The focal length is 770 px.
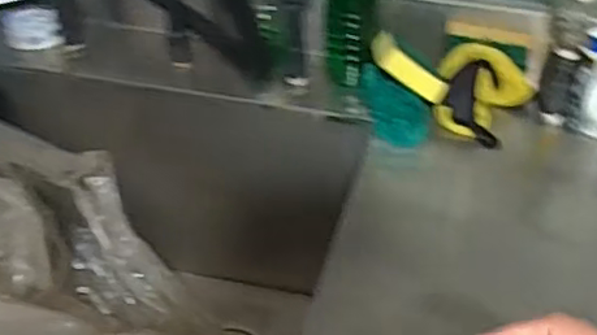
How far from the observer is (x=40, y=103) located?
104.5cm

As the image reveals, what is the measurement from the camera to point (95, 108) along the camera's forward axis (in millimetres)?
1102

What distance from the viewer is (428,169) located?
882mm

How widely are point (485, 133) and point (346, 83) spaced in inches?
7.52

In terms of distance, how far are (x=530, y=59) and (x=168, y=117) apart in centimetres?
53.3

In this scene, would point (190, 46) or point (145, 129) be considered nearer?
point (190, 46)

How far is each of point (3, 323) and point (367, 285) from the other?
31.0cm

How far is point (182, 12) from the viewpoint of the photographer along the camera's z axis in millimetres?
941

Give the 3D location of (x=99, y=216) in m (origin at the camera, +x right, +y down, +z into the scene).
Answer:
(-0.271, 0.067, 1.082)

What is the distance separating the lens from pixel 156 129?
116.5 cm

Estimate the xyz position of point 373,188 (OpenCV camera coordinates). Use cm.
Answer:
(8.7, 2.5, 87.5)

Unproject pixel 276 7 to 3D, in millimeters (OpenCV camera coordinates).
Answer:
(-25, -192, 928)

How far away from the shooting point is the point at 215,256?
3.943 ft

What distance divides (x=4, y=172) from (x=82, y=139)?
0.143 m

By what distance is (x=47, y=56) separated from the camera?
103.6cm

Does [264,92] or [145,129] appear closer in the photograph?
[264,92]

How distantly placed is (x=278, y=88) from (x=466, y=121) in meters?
0.249

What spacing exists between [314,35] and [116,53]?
29.5cm

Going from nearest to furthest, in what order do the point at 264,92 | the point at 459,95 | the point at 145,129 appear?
1. the point at 459,95
2. the point at 264,92
3. the point at 145,129

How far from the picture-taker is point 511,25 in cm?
91.3

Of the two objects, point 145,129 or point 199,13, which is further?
point 145,129

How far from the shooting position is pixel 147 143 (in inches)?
46.16

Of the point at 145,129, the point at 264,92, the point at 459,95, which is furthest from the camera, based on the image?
the point at 145,129
